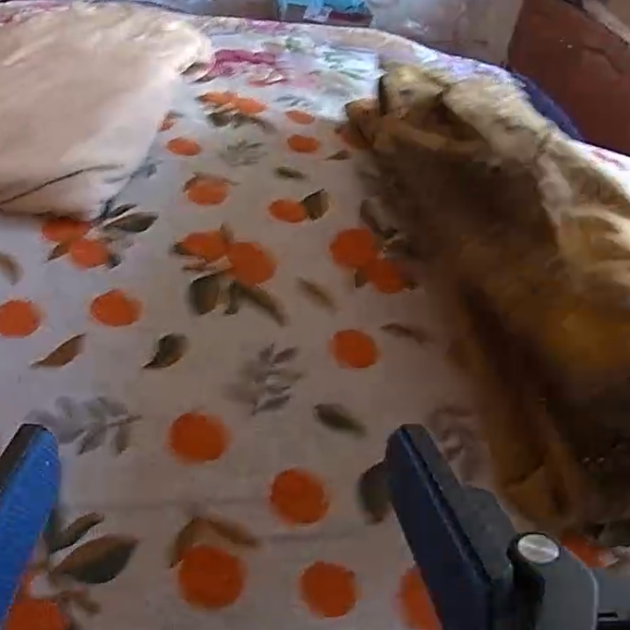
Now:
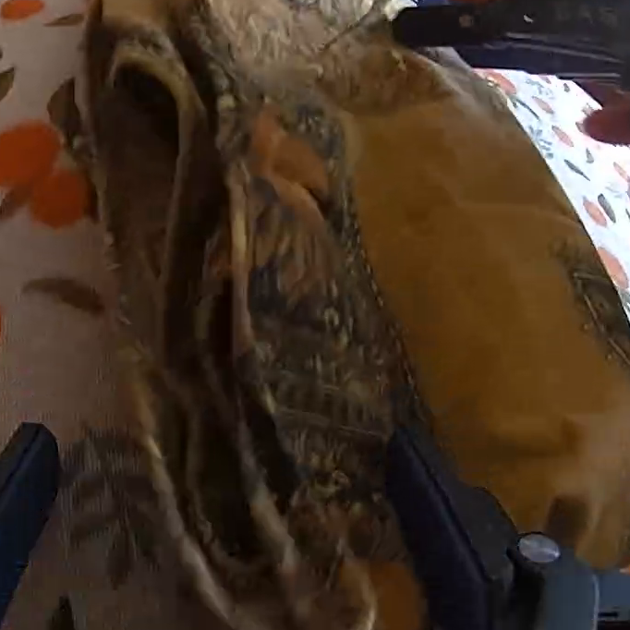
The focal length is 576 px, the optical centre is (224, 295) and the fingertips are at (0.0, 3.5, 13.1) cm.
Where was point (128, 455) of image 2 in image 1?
[466, 417]
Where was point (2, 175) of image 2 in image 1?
[347, 261]
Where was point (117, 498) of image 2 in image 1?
[461, 439]
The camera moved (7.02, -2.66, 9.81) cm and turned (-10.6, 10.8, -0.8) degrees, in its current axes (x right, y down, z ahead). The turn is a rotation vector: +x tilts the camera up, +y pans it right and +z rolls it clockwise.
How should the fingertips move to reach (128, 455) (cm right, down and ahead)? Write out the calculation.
Same point in image 1: (466, 417)
Lens distortion: too large to triangulate
Depth by eye ≈ 11.9 cm
Right of the camera = (x − centre x) × depth ÷ focal length = (128 − 224) × 11.9 ÷ 576 = -2.0 cm
Down from the camera = (y − centre y) × depth ÷ focal length = (455 − 295) × 11.9 ÷ 576 = 3.3 cm
From the fingertips = (right, down, depth) − fingertips = (-2.0, 3.3, 11.9) − (0.0, 3.5, 13.1) = (-2.0, -0.2, -1.2) cm
Between the fingers? maybe
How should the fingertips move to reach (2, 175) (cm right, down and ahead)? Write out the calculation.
Same point in image 1: (347, 261)
Lens distortion: too large to triangulate
Depth by eye ≈ 15.0 cm
Right of the camera ≈ -6.2 cm
Down from the camera ≈ -3.3 cm
From the fingertips = (right, down, depth) − fingertips = (-6.2, -3.3, 15.0) − (0.0, 3.5, 13.1) = (-6.2, -6.8, 1.9) cm
Between the fingers? no
